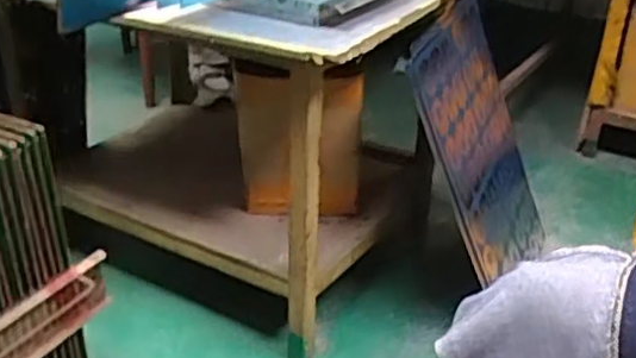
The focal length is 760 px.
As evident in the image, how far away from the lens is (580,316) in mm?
526

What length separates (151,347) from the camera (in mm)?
1141

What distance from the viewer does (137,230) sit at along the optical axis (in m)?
1.17

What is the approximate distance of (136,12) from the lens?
2.964 ft

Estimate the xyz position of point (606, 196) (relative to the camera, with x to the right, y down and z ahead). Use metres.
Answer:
(0.626, 0.038, 1.615)

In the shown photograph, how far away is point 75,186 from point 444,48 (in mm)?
600

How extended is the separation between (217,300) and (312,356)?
17.9 centimetres

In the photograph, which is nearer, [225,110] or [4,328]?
[4,328]

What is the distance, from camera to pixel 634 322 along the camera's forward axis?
506 millimetres

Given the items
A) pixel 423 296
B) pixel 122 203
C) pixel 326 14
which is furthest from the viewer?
pixel 423 296

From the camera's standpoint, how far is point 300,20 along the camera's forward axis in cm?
95.2

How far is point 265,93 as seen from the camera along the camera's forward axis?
115.6 cm

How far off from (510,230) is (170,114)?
69.2cm

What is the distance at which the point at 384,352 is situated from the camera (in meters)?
1.13

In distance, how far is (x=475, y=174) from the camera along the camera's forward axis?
3.821ft

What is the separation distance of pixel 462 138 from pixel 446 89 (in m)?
0.08

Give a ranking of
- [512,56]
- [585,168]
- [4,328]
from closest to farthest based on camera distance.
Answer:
[4,328] → [585,168] → [512,56]

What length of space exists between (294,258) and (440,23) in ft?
1.42

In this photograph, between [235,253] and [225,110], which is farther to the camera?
[225,110]

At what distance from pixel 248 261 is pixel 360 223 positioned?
193 millimetres

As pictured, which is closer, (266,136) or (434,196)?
(266,136)

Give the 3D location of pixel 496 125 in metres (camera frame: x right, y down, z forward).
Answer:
(0.319, -0.096, 1.352)

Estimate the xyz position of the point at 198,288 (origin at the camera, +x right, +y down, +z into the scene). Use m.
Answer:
(-0.187, 0.172, 1.195)
